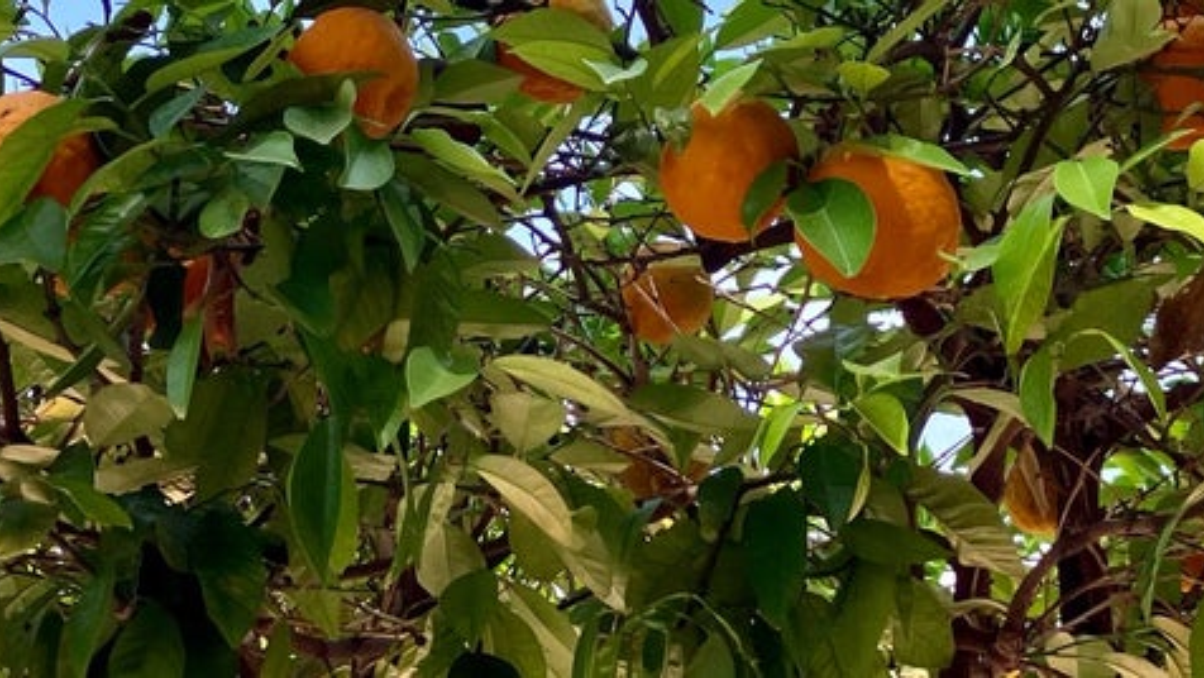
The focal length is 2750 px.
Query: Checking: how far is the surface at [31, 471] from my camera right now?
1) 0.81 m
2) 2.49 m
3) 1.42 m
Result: 3
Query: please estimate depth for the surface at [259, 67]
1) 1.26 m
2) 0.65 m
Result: 1
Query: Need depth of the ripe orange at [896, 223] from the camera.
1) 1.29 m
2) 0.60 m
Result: 1
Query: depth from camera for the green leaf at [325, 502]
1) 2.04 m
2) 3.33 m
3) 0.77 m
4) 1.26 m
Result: 4
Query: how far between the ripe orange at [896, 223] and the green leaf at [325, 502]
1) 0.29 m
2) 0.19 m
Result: 1
